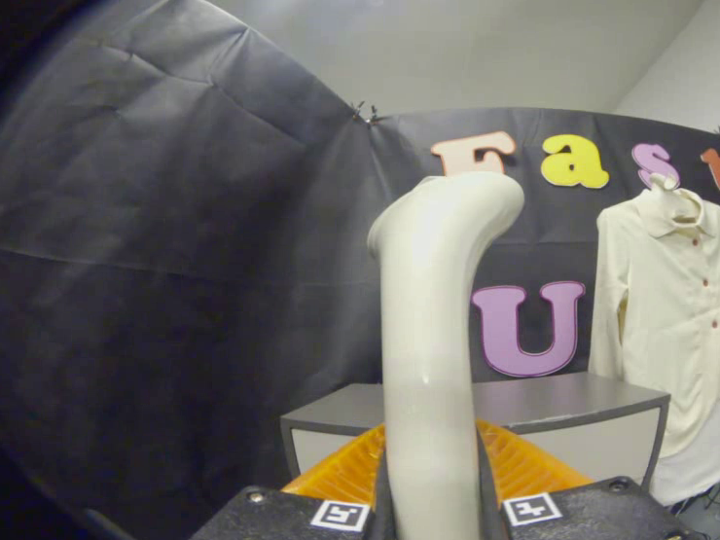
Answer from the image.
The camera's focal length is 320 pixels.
From where the picture was taken, the point at <351, 179> is about 35 inches away.
Judging by eye, the point at <404, 132> is 41 inches from the camera.
The front-to-back separation from the point at <526, 218> back to the point at <334, 67> is 39 inches.
The depth at the point at <616, 471> is 9 inches.
From the camera's viewpoint, the farther of the point at <235, 114> and the point at <606, 466> is the point at <235, 114>.
In the real scene, the point at <526, 218> and the point at <334, 67> are separated by 75 inches, point to point.
